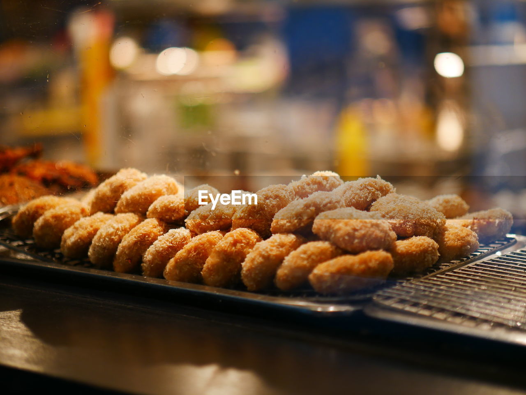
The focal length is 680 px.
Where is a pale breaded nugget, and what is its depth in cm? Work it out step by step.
Pixel: (351, 272)
Edge pixels: (309, 281), (392, 262)
Size in the image = √((392 − 309)² + (281 − 262)²) = 85 px
True size ≈ 8.5 cm
Depth = focal length × true size / size in the image = 680 × 8.5 / 85 = 68.0 cm
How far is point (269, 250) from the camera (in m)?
0.71
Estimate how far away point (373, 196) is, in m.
0.76
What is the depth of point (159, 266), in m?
0.77
